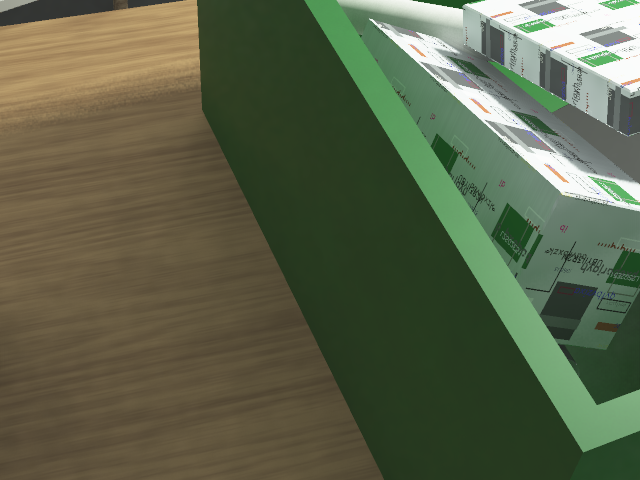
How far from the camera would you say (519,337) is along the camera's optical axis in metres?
0.398

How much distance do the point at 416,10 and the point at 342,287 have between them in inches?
6.79

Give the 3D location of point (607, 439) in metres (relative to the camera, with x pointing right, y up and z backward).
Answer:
(0.095, -0.066, -0.374)

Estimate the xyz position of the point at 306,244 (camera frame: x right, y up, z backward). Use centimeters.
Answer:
(-0.7, -0.2, -61.5)

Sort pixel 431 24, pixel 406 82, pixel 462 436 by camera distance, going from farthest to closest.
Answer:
pixel 431 24 → pixel 406 82 → pixel 462 436

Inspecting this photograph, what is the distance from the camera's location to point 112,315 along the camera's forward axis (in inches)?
25.95

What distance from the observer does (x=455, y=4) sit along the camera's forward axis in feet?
2.516

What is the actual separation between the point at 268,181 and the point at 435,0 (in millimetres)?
194

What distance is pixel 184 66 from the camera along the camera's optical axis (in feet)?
2.596

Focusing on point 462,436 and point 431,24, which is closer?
point 462,436

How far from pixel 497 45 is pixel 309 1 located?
11.6 centimetres

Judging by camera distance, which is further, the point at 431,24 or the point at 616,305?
the point at 431,24

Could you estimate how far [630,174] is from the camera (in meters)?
0.713

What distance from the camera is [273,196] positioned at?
2.141ft

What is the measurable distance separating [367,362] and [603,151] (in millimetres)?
250

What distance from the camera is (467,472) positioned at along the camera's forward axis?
47.9 cm

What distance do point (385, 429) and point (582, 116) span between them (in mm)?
282

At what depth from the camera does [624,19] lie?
1.818 ft

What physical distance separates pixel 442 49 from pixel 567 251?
17.5 cm

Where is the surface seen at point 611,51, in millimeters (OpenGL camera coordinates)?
(134, 87, -522)

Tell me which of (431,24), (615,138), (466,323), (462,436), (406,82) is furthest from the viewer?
(615,138)

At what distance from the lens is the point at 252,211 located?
0.712 metres
